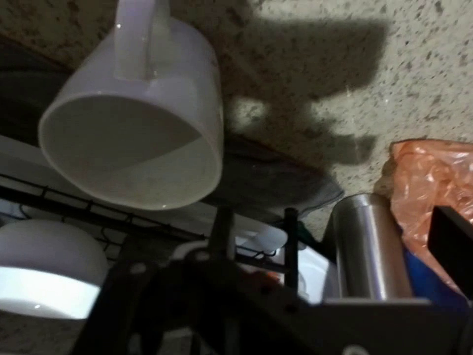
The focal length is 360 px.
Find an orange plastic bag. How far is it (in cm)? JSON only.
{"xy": [467, 168], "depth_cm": 34.5}
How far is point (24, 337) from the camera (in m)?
0.435
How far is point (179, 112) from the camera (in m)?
0.191
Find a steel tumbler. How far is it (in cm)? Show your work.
Location: (371, 241)
Edges: (337, 256), (401, 242)
Size in the image = √((401 - 337)² + (256 - 242)²) = 66 px
True size ≈ 7.1 cm
Distance from the camera = focal length · true size / size in the image = 360 · 7.1 / 66 = 38.7 cm
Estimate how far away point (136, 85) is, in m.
0.187
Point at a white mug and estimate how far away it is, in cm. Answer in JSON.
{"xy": [166, 74], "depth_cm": 20.1}
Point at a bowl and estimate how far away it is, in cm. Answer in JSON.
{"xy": [29, 266], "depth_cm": 30.0}
